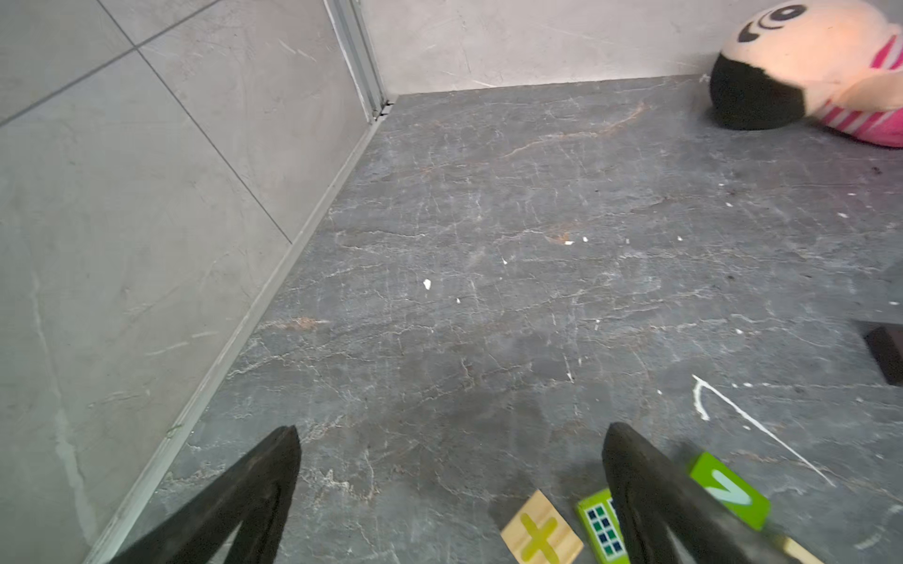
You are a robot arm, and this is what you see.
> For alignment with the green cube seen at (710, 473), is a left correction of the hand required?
no
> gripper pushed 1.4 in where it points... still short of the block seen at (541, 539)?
no
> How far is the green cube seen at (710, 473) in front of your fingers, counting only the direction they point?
approx. 3.7 cm
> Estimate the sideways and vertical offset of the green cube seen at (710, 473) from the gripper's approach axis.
right by 13.1 cm, down by 7.1 cm
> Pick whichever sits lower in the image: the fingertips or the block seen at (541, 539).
the block seen at (541, 539)
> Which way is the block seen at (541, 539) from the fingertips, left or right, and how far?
right by 4.5 cm
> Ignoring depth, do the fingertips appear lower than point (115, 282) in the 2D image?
yes
